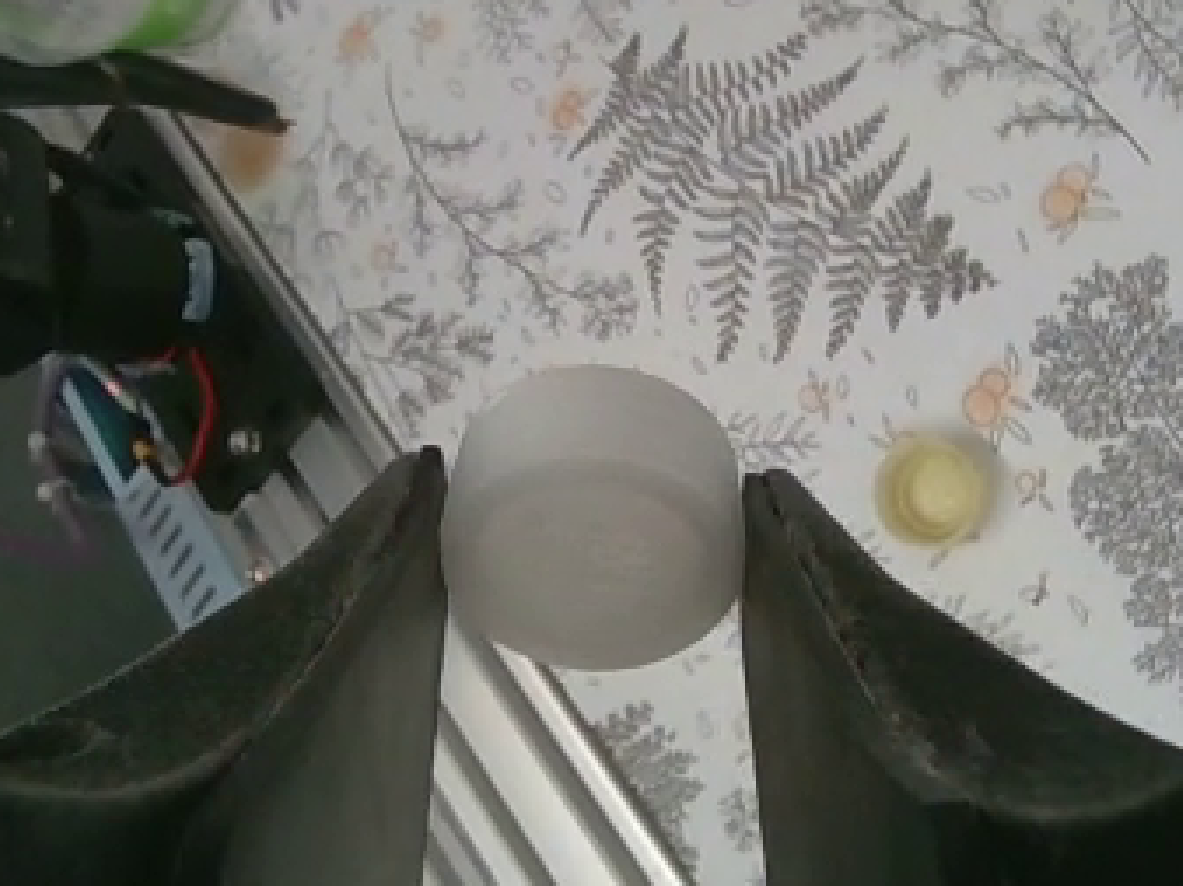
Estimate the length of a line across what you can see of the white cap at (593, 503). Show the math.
True span ≈ 3.3 cm
Edges: (593, 365), (593, 670)
Apparent span = 670 - 365 = 305 px
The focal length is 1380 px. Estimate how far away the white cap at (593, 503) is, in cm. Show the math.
Distance = focal length · true span / apparent span = 1380 · 3.3 / 305 = 14.9 cm
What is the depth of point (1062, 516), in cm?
36.5
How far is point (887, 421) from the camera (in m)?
0.397
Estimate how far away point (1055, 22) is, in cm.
38.7
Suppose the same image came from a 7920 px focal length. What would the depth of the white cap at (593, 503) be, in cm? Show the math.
Distance = focal length · true span / apparent span = 7920 · 3.3 / 305 = 85.7 cm
